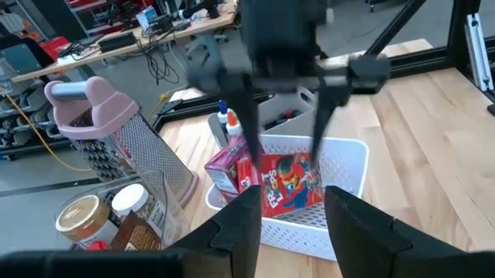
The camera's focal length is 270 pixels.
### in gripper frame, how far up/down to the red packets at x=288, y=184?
0.103m down

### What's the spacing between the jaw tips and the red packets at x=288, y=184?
0.243m

